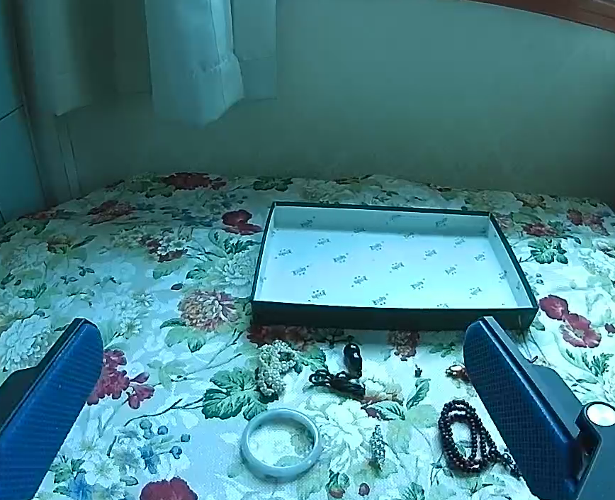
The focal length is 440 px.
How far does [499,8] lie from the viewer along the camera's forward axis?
2.139 ft

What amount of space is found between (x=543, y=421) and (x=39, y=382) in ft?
0.363

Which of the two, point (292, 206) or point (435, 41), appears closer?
point (292, 206)

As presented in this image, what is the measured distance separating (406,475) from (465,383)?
0.411 feet

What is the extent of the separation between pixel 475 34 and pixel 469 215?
34.8cm

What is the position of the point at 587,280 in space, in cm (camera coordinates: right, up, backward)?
(40.9, -5.5, -54.6)

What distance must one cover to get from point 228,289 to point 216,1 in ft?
1.274

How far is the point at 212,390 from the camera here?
40.5 centimetres

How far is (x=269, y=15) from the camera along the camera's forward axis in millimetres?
617

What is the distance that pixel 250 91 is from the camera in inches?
26.64

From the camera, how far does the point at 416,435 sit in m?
0.371

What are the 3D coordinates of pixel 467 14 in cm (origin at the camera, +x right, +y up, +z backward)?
(29.4, 41.2, -66.4)

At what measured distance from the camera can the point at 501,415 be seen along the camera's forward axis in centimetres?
9.7

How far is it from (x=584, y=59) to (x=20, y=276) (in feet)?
3.474

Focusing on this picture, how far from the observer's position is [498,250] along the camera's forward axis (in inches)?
22.98

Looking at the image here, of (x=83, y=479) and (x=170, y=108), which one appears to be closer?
(x=83, y=479)

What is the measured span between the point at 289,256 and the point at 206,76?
27.3 cm

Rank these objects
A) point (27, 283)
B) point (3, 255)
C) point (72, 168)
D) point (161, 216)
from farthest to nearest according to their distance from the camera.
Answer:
1. point (72, 168)
2. point (161, 216)
3. point (3, 255)
4. point (27, 283)

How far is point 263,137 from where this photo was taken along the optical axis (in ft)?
2.671

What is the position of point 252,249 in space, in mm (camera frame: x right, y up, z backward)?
(-75, 1, -594)

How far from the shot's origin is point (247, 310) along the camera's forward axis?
499mm

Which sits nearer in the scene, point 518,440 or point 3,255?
point 518,440

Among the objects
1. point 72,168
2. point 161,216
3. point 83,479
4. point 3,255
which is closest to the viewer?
point 83,479
